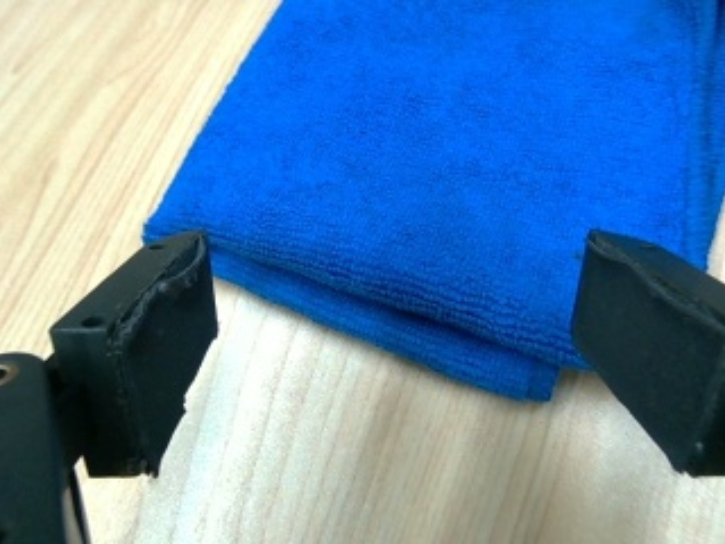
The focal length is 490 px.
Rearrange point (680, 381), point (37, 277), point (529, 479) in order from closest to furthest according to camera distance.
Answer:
point (680, 381), point (529, 479), point (37, 277)

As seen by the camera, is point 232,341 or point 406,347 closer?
point 406,347

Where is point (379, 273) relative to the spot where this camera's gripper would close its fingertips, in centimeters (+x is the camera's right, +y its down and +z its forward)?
(0.0, 0.5, 2.4)

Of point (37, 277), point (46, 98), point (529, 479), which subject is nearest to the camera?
point (529, 479)

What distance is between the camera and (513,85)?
15.6 cm

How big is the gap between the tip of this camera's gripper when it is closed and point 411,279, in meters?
0.02

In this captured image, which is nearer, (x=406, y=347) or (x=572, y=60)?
(x=406, y=347)

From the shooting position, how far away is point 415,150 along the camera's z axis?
150mm

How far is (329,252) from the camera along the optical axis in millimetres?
135

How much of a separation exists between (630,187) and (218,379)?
0.435 ft

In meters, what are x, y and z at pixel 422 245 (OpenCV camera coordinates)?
(0.016, -0.007, 0.135)

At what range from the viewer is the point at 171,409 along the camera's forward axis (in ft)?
0.27

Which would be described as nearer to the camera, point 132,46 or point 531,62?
point 531,62

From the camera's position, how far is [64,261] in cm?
18.5

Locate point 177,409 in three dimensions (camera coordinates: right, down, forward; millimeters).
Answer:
(-32, 24, 85)

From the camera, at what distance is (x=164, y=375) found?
0.08 metres

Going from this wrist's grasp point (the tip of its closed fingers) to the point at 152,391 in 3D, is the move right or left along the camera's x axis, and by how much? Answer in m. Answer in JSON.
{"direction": "left", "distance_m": 0.037}

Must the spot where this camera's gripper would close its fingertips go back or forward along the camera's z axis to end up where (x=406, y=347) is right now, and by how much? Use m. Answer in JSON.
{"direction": "forward", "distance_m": 0.028}

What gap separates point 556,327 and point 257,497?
0.302ft

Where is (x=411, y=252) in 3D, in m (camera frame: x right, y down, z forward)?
(0.013, -0.005, 0.134)

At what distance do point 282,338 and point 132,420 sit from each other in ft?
0.27

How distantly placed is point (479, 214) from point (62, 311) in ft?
0.49

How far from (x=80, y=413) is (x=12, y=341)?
0.442 feet

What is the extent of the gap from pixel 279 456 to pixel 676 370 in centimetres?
10.5

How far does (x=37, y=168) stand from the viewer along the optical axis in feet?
0.69

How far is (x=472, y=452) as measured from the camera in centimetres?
12.9

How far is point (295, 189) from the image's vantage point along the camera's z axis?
0.482 feet
